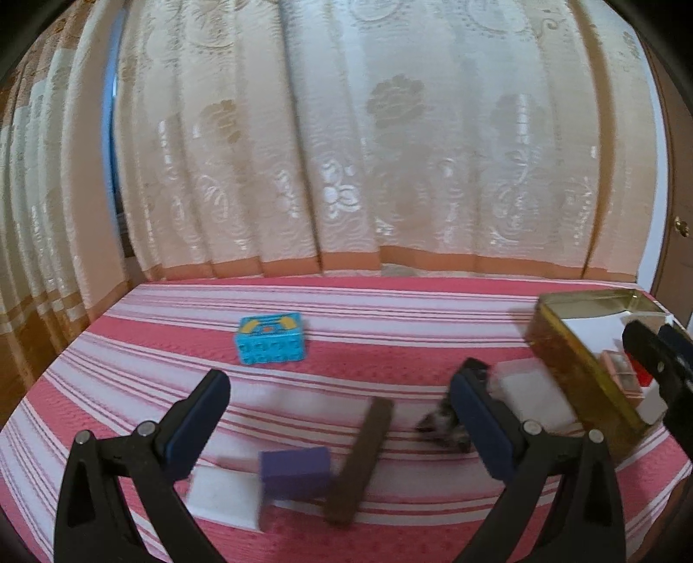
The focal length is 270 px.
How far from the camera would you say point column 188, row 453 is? 6.4 cm
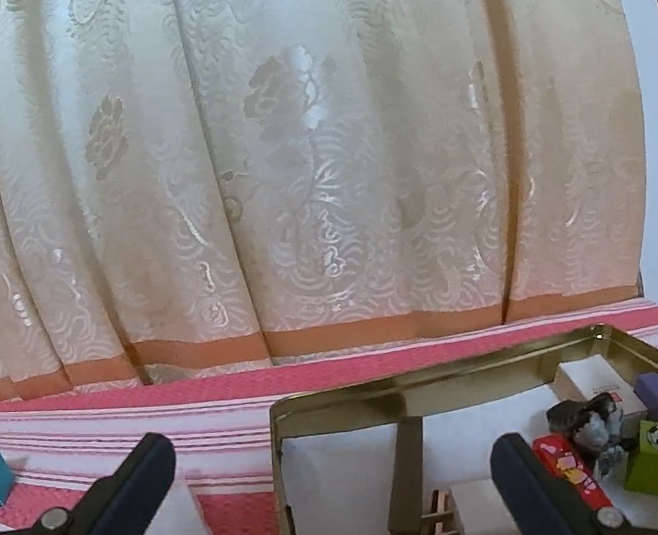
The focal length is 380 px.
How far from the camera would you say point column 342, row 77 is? 31.8 cm
